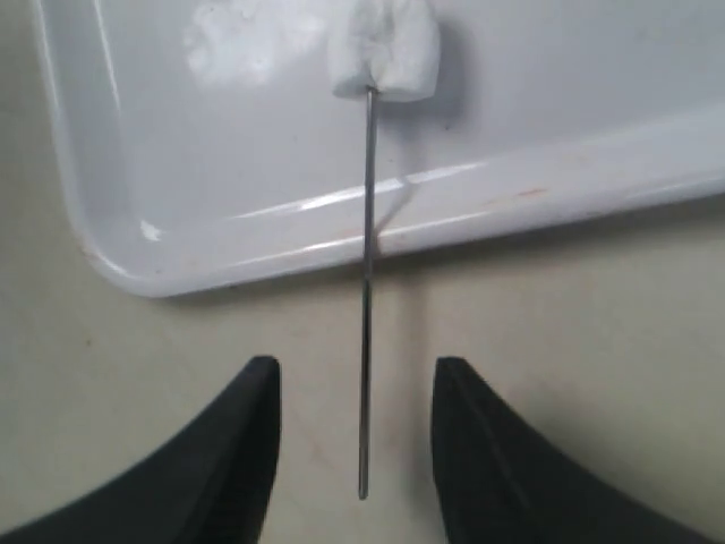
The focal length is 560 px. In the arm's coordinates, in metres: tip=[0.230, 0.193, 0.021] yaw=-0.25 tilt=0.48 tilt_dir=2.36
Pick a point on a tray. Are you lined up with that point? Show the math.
Tray: pixel (103, 170)
Spot straight below the gripper: (407, 353)
Gap right in the image ≈ -0.102 m
Gap up in the image ≈ 0.047 m
Image right, in the arm's axes = (cos(yaw), sin(yaw)) = (cos(-0.25), sin(-0.25)) = (0.969, -0.247)
Image up, in the arm's axes = (-sin(yaw), cos(yaw)) = (0.247, 0.969)
Move = gap right × image right + gap up × image up = -0.102 × (0.969, -0.247) + 0.047 × (0.247, 0.969) = (-0.087, 0.071) m
New position = tip + move = (0.230, 0.193) + (-0.087, 0.071) = (0.143, 0.264) m
Length of the move = √((-0.087)² + 0.071²) = 0.112 m
Lined up (within 0.02 m)? 0.112 ≥ 0.02, so no
